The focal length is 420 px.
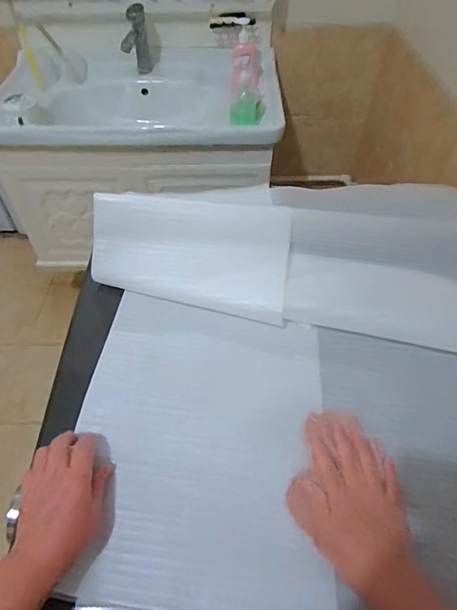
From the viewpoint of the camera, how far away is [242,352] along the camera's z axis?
57.5 centimetres

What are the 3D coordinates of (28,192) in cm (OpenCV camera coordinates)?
(-56.4, -31.8, 114.0)

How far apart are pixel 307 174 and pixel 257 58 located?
474mm

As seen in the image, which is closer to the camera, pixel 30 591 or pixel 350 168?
pixel 30 591

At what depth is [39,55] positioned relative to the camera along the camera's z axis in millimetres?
1134

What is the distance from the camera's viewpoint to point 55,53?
114.3 centimetres

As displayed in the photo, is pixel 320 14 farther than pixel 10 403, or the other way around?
pixel 10 403

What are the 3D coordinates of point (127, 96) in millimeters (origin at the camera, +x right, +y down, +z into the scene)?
(-303, -626, 1194)

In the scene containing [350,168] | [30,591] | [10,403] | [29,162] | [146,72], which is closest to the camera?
[30,591]

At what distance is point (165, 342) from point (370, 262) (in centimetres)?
31.3

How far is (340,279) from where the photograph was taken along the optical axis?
1.953 feet

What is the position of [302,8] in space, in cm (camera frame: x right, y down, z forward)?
(21.2, -85.0, 113.3)

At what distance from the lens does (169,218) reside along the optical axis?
2.026ft

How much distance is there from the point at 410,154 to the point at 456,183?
0.852 ft

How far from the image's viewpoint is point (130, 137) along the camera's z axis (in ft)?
3.53

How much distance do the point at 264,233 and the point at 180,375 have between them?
0.23 meters

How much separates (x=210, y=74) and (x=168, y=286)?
81.6 centimetres

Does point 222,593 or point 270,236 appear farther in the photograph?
point 270,236

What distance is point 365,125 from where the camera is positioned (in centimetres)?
138.6

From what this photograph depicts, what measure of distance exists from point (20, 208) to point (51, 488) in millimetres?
1011

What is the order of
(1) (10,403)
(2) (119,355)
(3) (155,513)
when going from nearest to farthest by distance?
(3) (155,513) < (2) (119,355) < (1) (10,403)

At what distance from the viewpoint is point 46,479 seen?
413 millimetres

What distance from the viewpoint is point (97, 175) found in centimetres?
110.8
